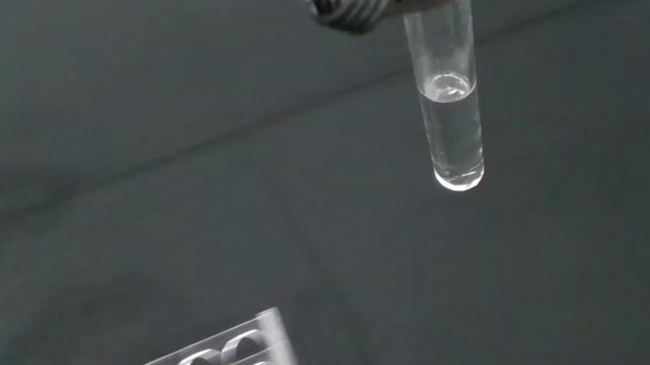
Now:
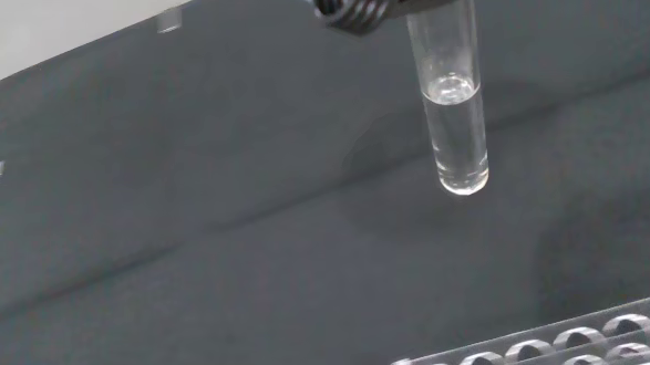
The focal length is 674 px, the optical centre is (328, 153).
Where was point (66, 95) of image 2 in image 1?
out of view
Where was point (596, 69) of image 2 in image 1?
[110, 159]
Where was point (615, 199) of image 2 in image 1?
[93, 294]
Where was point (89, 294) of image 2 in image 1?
out of view
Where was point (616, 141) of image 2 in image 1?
[109, 232]
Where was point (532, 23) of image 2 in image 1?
[63, 111]
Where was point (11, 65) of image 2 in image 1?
out of view
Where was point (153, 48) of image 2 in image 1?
out of view
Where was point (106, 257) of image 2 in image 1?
out of view
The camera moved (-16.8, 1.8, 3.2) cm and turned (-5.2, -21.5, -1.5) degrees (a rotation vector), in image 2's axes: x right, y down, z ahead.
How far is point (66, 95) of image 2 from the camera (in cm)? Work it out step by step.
In image 1: out of view, so can't triangulate
Estimated depth ≈ 73.9 cm
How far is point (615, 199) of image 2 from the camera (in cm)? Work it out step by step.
In image 1: (93, 294)
Lens distortion: small
Without the rotation = (93, 294) rotated by (5.2, 21.5, 1.5) degrees = (354, 222)
Parallax in x = 354 − 615 = -261 px
Pixels from centre = 354 − 328 = 26 px
Depth = (focal length × move right − pixels from centre × move ahead) ÷ parallax = (674 × (-16.8) − 26 × 3.2) ÷ (-261) = (-11323.2 − 83.2) ÷ (-261) = -11406.4 ÷ (-261) = 43.7 cm
